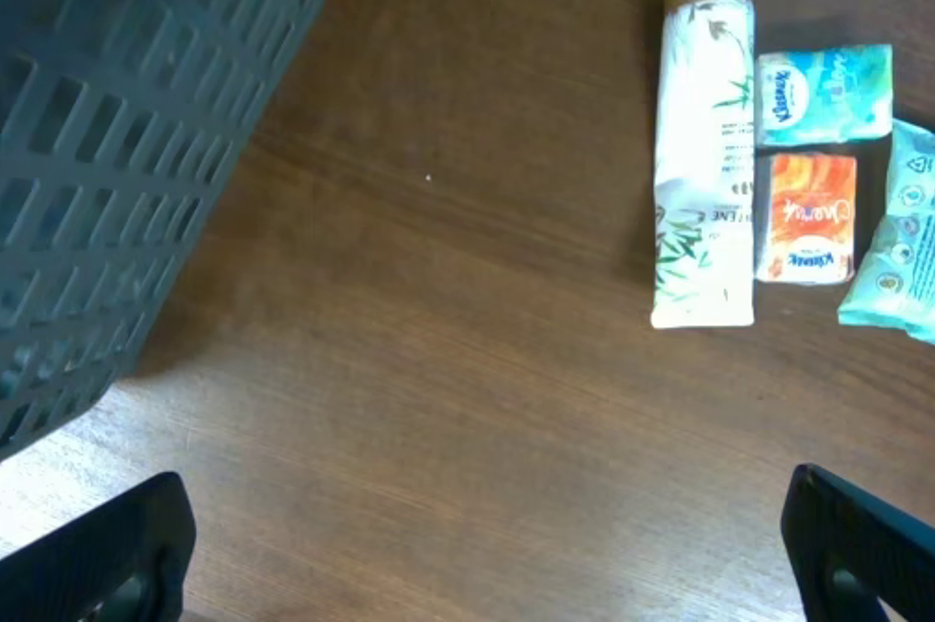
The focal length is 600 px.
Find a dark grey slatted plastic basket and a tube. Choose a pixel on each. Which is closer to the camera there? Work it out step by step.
Dark grey slatted plastic basket: at (93, 65), depth ≈ 19.8 cm
Tube: at (706, 74), depth ≈ 32.9 cm
Compare the depths: 19.8 < 32.9
Closer to the camera: dark grey slatted plastic basket
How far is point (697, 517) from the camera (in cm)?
38.8
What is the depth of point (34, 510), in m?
0.393
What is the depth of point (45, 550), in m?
0.070
